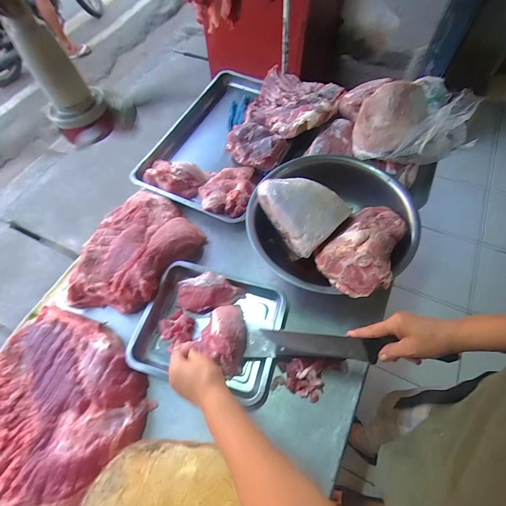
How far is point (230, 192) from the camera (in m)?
0.80
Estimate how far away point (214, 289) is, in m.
0.66
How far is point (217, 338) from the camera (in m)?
0.58
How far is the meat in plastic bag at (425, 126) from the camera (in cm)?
73.1
